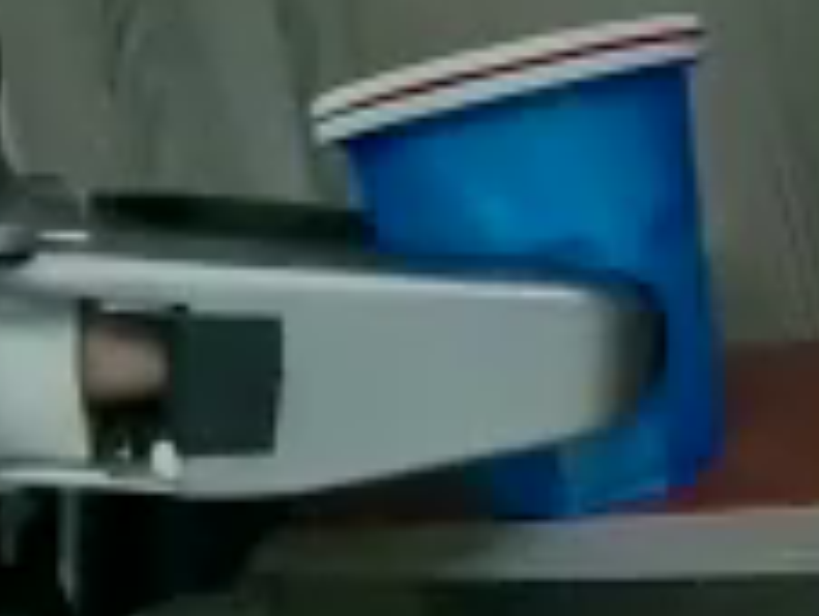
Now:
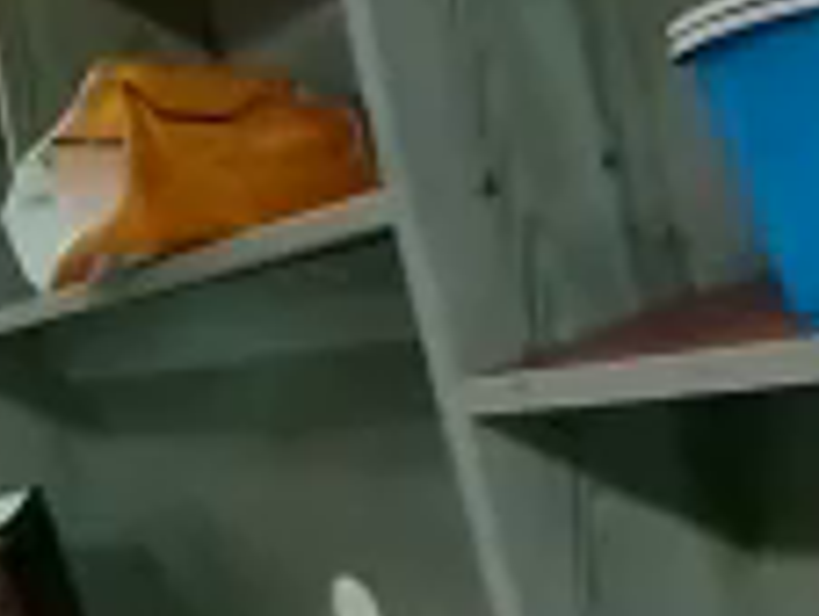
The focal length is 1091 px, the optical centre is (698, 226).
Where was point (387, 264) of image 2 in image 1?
hidden
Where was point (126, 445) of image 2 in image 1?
out of view
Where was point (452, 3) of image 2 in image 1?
[121, 49]
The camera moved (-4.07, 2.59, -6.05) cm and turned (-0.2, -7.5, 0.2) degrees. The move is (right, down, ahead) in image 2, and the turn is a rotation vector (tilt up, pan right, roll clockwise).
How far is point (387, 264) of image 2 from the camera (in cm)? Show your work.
In image 1: hidden, so can't triangulate
Depth ≈ 54.0 cm
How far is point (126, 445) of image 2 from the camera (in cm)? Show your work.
In image 1: out of view, so can't triangulate
Depth ≈ 75.2 cm
